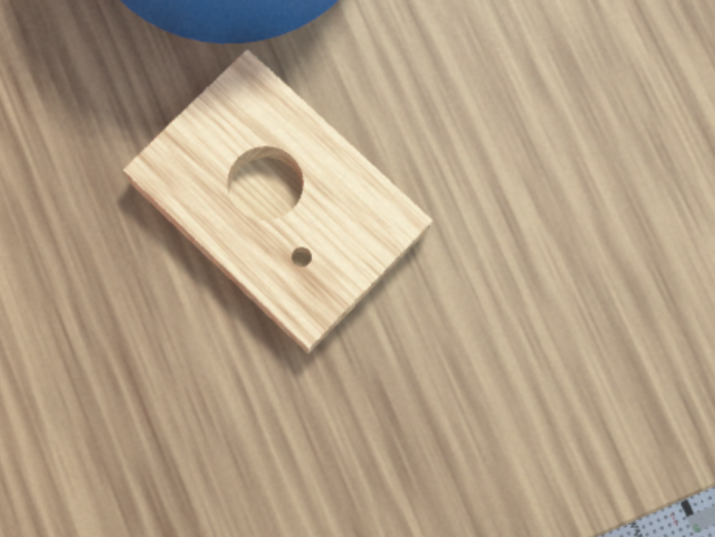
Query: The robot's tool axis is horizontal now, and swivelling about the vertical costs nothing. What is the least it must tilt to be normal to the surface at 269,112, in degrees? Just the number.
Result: 90
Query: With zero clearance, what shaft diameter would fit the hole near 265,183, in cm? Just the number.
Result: 3.7
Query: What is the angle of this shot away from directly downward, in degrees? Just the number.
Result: 12
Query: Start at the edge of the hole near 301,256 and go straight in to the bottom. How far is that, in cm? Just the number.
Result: 1.1
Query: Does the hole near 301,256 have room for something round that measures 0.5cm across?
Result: Yes.
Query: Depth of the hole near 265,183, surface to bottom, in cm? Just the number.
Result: 1.9
